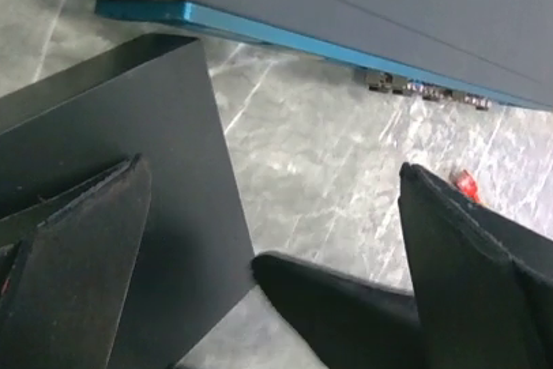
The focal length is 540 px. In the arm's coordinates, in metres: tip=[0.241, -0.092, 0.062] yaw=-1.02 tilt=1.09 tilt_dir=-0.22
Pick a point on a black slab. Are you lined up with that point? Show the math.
Black slab: pixel (34, 145)
Where the gripper would land if lowered straight down: (193, 152)
Error right in the picture ≈ -0.050 m
Error up in the picture ≈ 0.012 m
Picture right, in the arm's axes = (cos(yaw), sin(yaw)) = (cos(-1.02), sin(-1.02)) = (0.523, -0.852)
Picture up, in the arm's axes = (-sin(yaw), cos(yaw)) = (0.852, 0.523)
Move = error right × picture right + error up × picture up = -0.050 × (0.523, -0.852) + 0.012 × (0.852, 0.523) = (-0.016, 0.049) m
Target = tip + move = (0.241, -0.092) + (-0.016, 0.049) = (0.225, -0.043) m
Distance to move = √((-0.016)² + 0.049²) = 0.052 m
Lined up (within 0.02 m)? 0.052 ≥ 0.02, so no
